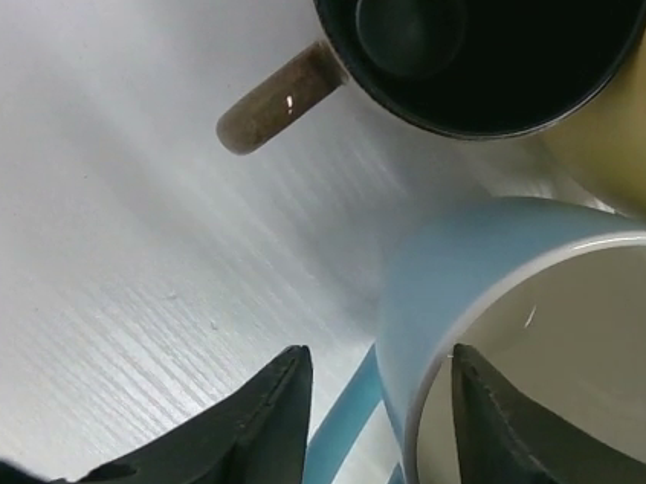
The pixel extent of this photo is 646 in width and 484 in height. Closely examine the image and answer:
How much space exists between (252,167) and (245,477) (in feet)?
0.439

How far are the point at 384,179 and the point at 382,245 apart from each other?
0.073 ft

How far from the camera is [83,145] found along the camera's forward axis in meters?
0.194

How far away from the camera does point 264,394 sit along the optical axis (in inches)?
4.22

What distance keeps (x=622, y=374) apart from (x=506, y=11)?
10.5 cm

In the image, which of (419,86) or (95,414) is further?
(95,414)

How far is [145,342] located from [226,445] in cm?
13.2

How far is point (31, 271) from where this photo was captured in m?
0.202

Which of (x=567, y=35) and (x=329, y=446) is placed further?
(x=329, y=446)

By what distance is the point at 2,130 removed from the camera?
19.3cm

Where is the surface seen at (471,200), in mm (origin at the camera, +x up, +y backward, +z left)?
(14, -203, -51)

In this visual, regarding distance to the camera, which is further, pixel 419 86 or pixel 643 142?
pixel 419 86

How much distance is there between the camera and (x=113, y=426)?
214mm

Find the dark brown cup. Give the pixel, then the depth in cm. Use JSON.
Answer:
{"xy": [490, 9], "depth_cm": 17.7}

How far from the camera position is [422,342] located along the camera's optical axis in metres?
0.114

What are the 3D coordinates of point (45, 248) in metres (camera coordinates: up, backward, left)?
(-0.002, -0.200, 0.089)

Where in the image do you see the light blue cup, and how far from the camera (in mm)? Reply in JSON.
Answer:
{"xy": [597, 361], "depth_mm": 158}

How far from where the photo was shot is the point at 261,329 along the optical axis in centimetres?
20.9

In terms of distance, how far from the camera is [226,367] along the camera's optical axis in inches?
8.32
